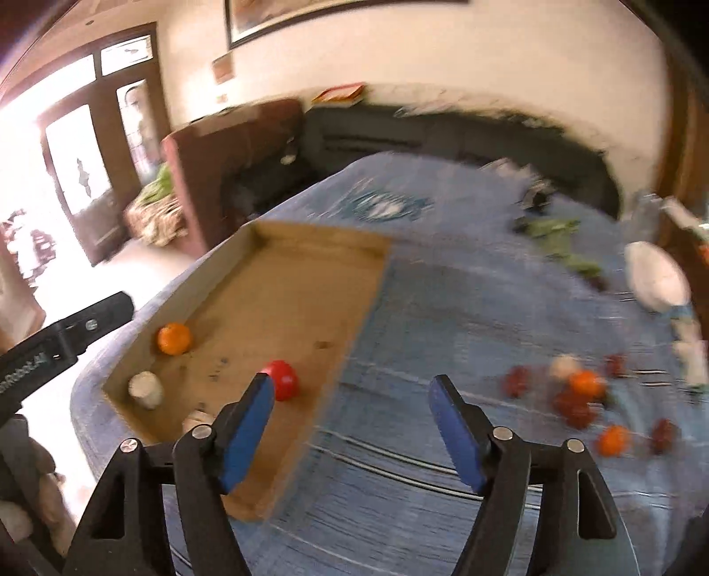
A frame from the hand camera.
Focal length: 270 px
Question: Guess how far the spot at pixel (399, 500) is from the lens.
A: 7.7 cm
B: 55.4 cm
C: 28.7 cm
D: 14.9 cm
Answer: D: 14.9 cm

Question: What is the depth value of the spot at pixel (292, 207)?
A: 20.4 cm
B: 43.8 cm
Answer: B: 43.8 cm

Question: The spot at pixel (300, 175) — depth?
A: 142.6 cm
B: 14.9 cm
C: 31.6 cm
D: 67.1 cm
Answer: A: 142.6 cm

Question: Between the spot at pixel (218, 400) and the spot at pixel (413, 175), which is nearer the lens?
A: the spot at pixel (218, 400)
B: the spot at pixel (413, 175)
Answer: A: the spot at pixel (218, 400)

